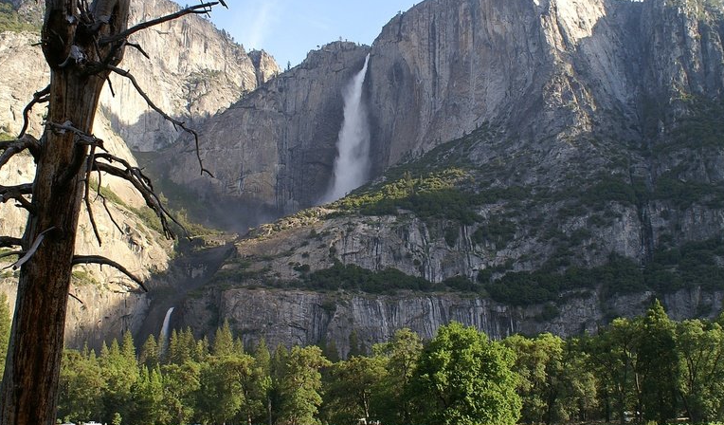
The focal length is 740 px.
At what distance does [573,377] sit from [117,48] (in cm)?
7763

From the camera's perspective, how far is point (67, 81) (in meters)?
8.05

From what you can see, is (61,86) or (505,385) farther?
(505,385)

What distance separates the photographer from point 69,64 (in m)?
8.03

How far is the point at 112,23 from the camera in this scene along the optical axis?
852 cm

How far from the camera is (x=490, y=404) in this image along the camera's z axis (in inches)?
2273

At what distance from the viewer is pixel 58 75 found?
8.00 meters

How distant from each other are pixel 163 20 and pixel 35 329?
3704 millimetres

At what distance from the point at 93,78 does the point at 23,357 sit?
3.02 m

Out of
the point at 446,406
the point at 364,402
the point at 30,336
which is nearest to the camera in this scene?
the point at 30,336

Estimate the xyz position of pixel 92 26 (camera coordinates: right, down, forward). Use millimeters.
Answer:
(-2946, -2036, 8085)

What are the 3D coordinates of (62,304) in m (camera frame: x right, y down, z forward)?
(-3.04, 0.93, 7.58)

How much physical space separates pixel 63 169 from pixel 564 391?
256ft

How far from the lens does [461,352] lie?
197ft

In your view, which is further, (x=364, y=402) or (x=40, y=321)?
(x=364, y=402)

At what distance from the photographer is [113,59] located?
832 centimetres

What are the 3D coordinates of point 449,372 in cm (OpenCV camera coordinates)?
(692, 1257, 5889)

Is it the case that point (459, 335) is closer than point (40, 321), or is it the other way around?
point (40, 321)

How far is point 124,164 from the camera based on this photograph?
7972 mm

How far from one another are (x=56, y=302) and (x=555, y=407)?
77.8 metres

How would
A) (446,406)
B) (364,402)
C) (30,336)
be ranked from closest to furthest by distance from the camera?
(30,336), (446,406), (364,402)

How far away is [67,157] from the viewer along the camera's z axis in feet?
25.6

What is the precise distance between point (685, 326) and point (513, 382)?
1816 centimetres
